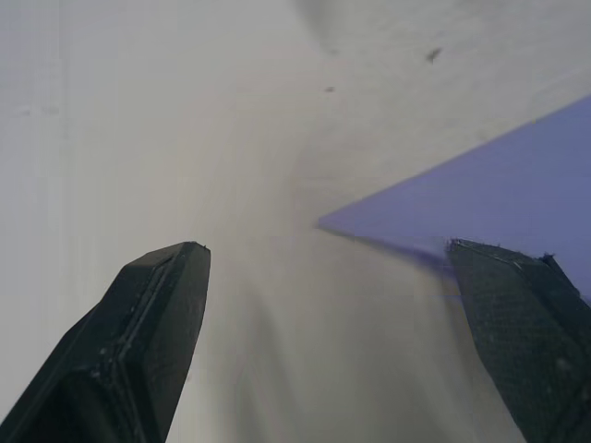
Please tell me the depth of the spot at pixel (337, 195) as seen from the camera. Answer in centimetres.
13.7 centimetres
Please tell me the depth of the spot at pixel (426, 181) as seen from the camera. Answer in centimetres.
12.6 centimetres
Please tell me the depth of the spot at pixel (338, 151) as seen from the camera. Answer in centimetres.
14.5 centimetres
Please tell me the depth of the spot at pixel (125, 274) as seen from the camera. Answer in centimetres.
7.2 centimetres
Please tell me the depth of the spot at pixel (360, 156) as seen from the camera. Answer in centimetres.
14.0 centimetres
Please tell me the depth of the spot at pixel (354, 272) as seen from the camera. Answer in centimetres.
12.1 centimetres
